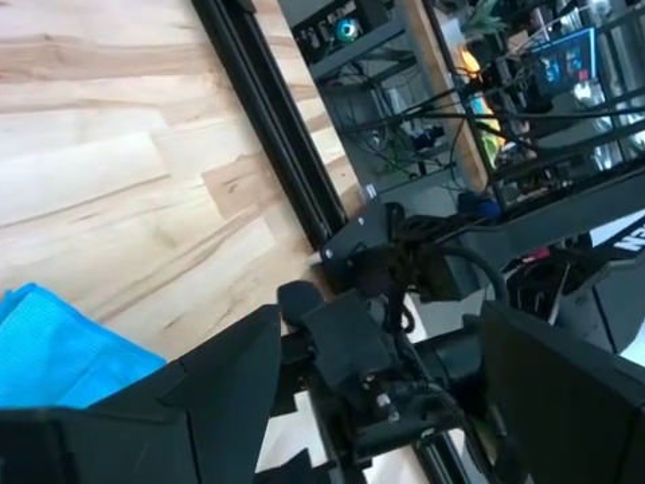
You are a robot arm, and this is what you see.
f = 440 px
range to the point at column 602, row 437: 62 mm
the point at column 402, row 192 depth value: 2047 mm
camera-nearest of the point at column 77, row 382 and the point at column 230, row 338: the point at column 230, row 338
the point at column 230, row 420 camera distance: 71 mm
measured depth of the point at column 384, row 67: 2515 mm
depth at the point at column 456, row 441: 603 mm
